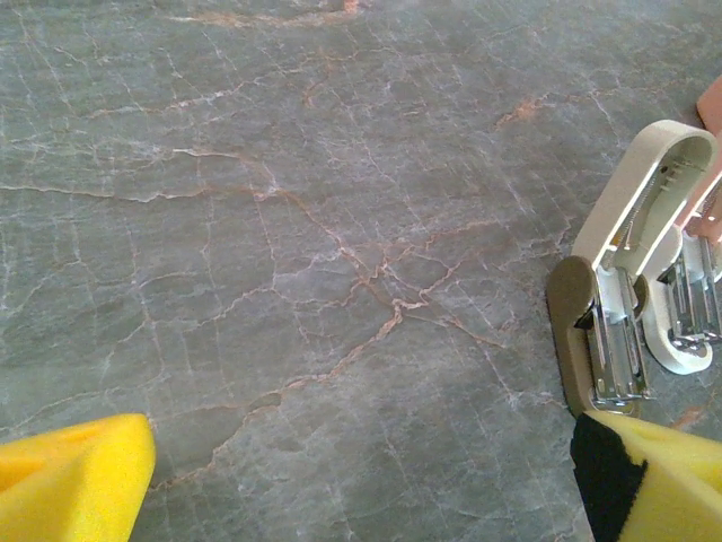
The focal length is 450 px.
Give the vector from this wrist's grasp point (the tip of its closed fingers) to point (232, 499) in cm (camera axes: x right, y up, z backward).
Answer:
(-3.5, -2.9, -2.9)

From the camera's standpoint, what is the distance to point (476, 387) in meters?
0.159

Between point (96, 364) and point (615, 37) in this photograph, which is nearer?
point (96, 364)

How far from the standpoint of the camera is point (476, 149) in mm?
219

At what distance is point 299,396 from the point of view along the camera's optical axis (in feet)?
0.461

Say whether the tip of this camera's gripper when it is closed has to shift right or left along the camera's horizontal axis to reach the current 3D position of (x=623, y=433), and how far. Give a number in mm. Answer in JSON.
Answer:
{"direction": "right", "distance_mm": 47}

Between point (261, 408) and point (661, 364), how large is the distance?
167 mm

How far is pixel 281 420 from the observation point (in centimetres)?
13.6

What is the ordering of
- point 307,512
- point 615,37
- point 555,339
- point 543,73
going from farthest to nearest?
point 615,37
point 543,73
point 555,339
point 307,512

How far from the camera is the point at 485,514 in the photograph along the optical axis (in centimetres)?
14.0

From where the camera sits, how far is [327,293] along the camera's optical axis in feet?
0.525

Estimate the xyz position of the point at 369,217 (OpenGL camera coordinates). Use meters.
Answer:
(0.006, 0.022, -0.181)

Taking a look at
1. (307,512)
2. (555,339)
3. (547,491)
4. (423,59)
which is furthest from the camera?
(423,59)

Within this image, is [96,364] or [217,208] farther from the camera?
[217,208]

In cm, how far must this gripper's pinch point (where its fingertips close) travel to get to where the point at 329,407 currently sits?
5.0

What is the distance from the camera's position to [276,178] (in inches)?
6.98

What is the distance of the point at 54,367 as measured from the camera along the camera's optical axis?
0.411ft

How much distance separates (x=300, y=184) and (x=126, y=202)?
6.4cm

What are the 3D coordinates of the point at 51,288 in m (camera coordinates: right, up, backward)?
(-0.093, -0.005, -0.135)

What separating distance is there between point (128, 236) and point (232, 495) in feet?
0.293

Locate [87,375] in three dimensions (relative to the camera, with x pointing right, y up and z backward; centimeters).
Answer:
(-7.7, -3.0, -12.7)

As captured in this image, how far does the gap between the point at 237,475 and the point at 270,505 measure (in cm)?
1.2

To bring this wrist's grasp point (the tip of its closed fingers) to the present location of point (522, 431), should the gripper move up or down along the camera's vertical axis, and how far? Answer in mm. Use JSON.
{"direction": "down", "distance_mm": 22}

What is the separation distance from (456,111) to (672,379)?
0.520 feet

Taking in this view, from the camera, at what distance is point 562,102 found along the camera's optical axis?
260 millimetres

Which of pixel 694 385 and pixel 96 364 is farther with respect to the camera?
pixel 694 385
